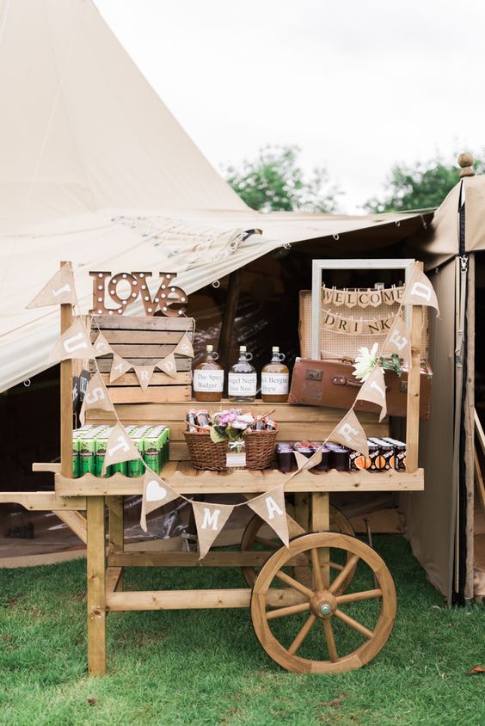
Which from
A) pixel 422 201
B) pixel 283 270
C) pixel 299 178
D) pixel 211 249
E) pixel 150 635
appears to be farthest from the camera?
pixel 299 178

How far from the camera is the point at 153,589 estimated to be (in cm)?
370

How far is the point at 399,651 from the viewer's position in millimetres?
2877

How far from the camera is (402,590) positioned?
3.60m

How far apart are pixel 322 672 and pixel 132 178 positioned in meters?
4.31

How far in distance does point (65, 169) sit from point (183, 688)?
4.14 metres

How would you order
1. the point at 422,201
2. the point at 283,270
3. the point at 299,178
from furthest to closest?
the point at 299,178
the point at 422,201
the point at 283,270

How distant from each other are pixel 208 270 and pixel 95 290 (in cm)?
76

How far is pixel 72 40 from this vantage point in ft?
18.4

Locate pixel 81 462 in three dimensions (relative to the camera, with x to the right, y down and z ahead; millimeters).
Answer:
(-632, 389, 2539)

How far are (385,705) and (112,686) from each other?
1.06 metres

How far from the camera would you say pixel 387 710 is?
242 cm

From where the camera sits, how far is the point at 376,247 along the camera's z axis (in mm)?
4320

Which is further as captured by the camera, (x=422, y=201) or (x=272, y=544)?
(x=422, y=201)

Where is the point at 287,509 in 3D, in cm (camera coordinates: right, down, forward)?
(26, 83, 366)

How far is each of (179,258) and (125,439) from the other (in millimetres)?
1669

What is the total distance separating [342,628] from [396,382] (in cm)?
125

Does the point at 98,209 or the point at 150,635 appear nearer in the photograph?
the point at 150,635

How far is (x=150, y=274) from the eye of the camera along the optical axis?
3.01 metres

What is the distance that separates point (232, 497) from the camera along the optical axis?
4.84 m

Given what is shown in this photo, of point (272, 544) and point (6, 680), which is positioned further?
point (272, 544)

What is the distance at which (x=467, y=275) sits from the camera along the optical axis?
3.21 meters

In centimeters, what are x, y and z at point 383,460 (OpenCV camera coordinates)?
(57, 40, 265)
